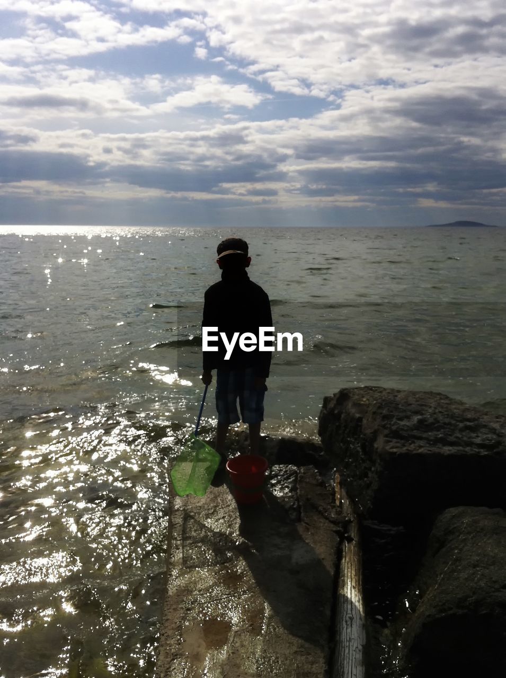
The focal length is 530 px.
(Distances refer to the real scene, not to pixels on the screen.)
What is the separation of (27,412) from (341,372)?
5461 mm

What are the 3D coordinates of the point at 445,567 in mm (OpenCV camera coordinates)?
(1202, 1425, 3324)

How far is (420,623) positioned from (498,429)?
7.12 feet

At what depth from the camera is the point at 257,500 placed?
14.7ft

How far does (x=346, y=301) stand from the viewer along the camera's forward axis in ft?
61.4

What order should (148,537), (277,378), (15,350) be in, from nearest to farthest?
(148,537), (277,378), (15,350)

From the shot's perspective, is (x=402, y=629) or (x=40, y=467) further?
(x=40, y=467)

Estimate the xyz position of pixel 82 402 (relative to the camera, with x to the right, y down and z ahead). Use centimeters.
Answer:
(-260, 96, 810)

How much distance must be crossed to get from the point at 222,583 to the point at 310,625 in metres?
0.67

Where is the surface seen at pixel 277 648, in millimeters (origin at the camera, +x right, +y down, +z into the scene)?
(133, 1694, 2910)

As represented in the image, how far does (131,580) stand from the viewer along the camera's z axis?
12.8ft

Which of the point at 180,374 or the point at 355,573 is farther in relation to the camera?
the point at 180,374

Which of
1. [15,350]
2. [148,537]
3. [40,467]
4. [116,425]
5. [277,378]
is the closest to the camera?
[148,537]

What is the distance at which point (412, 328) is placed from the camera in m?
13.8

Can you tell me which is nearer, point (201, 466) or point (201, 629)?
point (201, 629)

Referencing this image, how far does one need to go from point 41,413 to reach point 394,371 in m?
6.15

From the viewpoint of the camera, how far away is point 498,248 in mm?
62844

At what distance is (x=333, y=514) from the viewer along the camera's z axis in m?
4.34

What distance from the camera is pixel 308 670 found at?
9.15 feet

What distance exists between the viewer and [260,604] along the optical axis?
3.25 meters

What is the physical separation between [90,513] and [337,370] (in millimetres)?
6196

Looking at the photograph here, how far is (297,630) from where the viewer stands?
3.04 m

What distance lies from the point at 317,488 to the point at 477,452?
1.38 metres
